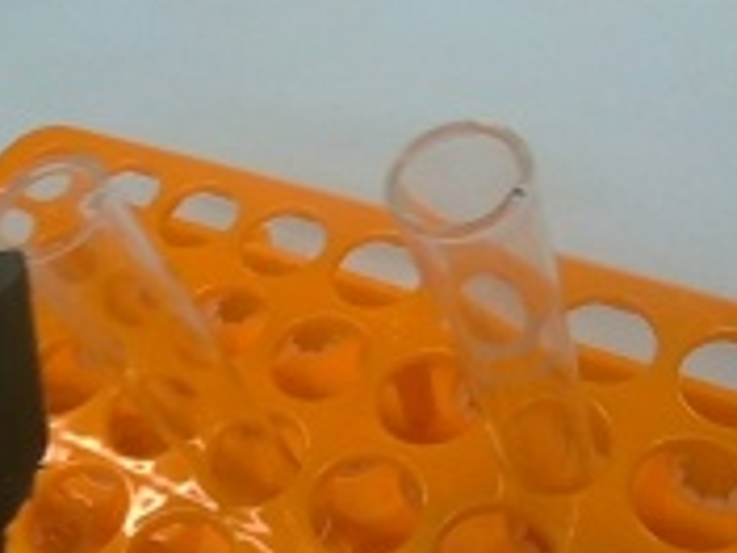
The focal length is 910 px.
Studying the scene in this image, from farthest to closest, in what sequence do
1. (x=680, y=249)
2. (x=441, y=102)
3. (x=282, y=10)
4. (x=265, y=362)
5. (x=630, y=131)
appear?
(x=282, y=10) > (x=441, y=102) > (x=630, y=131) > (x=680, y=249) > (x=265, y=362)

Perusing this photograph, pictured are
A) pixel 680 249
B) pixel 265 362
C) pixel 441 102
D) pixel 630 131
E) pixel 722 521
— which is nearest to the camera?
pixel 722 521

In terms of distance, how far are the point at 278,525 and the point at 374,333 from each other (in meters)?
0.040

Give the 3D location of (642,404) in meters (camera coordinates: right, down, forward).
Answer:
(0.044, 0.021, 0.148)

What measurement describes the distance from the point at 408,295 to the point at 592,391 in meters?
0.040

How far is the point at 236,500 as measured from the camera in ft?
0.488

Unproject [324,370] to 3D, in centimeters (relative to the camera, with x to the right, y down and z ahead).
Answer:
(-0.8, 1.7, 16.6)

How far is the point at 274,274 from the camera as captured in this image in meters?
0.186

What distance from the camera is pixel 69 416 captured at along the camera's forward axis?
166mm

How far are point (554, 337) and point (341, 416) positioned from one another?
54 millimetres

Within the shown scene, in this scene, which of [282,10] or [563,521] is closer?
[563,521]

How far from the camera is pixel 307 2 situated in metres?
0.339

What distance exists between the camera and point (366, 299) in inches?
6.96

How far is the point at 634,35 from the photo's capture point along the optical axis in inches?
11.50

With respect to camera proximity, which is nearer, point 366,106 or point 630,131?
point 630,131

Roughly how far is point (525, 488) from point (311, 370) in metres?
0.045

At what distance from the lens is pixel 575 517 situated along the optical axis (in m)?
0.138

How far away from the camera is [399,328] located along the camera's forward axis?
0.548 feet

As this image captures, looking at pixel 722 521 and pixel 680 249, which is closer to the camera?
pixel 722 521

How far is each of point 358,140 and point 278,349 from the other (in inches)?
4.96

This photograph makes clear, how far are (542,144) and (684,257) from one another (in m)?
0.057

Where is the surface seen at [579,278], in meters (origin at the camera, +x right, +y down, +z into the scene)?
(0.039, 0.000, 0.169)

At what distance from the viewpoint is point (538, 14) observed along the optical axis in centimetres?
30.9
